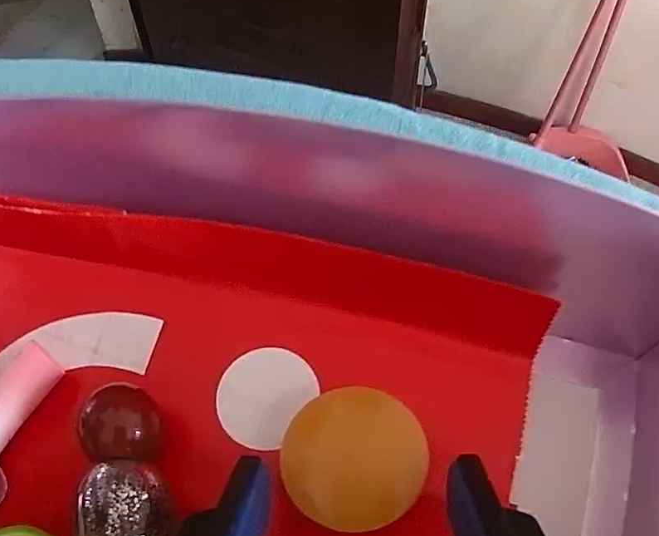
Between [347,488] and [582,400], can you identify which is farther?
[582,400]

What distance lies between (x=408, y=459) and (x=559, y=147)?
45.80 inches

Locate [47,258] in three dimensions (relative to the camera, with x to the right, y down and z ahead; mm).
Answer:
(-112, -7, 180)

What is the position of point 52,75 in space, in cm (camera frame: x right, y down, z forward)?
(-16.3, -11.9, 25.5)

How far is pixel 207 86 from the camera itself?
232 millimetres

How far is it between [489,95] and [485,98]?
0.045 feet

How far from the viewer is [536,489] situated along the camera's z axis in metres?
0.133

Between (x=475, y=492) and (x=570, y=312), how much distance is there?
0.244 feet

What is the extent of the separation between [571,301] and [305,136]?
0.291 feet

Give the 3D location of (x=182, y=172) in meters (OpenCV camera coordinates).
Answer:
(-0.043, -0.028, 0.143)

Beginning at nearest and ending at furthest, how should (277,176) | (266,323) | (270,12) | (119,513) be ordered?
(119,513) → (277,176) → (266,323) → (270,12)

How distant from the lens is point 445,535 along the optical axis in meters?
0.124

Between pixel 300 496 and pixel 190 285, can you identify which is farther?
pixel 190 285

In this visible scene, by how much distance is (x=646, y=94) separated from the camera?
0.953 m

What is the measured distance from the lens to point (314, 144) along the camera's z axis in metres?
0.122

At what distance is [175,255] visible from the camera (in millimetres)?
161

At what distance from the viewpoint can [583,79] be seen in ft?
3.206

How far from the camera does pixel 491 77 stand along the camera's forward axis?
3.678ft

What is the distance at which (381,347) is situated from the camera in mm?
153

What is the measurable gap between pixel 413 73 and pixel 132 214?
0.826 metres

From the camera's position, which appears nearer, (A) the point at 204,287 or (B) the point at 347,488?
(B) the point at 347,488

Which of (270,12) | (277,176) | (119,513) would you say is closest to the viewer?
(119,513)

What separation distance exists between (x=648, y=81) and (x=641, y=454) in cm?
111.4
